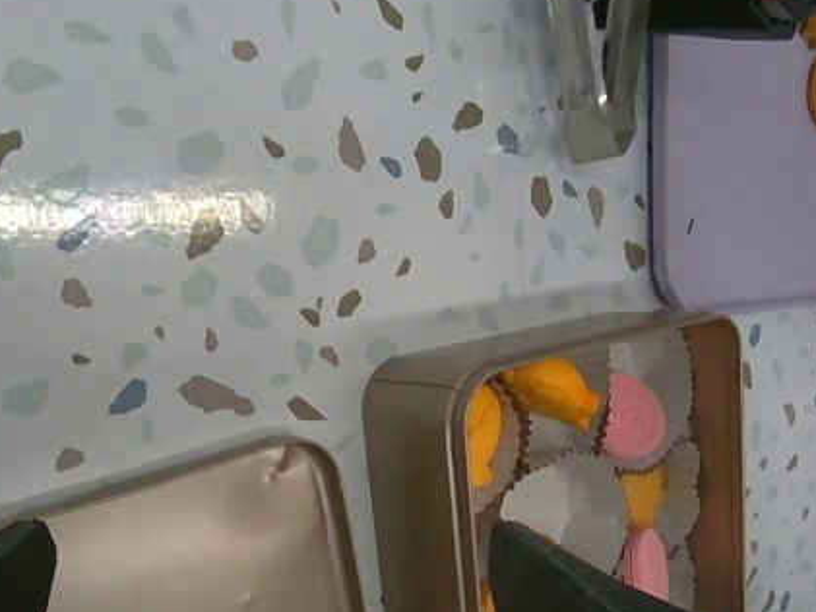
gripper lateral delta to the pink cookie at (634, 434) (centimeters): right by 17.3
the pink cookie at (634, 434) distance from lens (centimeters): 37.8
